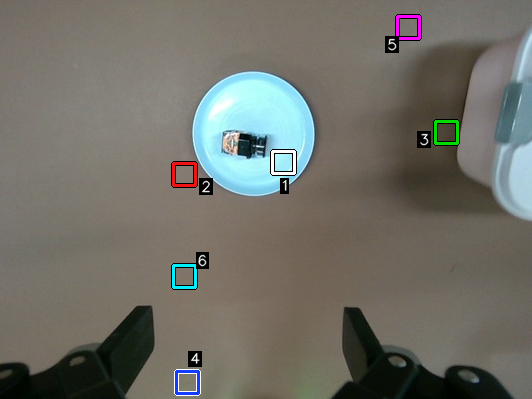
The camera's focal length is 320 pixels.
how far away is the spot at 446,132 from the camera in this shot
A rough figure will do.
Approx. 497 millimeters.

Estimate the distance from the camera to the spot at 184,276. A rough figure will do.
Approx. 580 millimeters.

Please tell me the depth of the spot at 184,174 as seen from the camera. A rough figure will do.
Approx. 528 millimeters.

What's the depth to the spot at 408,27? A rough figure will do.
Approx. 457 millimeters.

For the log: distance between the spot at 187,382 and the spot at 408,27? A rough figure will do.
Approx. 739 millimeters.

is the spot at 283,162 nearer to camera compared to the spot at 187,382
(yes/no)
Yes.

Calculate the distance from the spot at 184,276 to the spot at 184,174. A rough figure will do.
Approx. 187 millimeters.

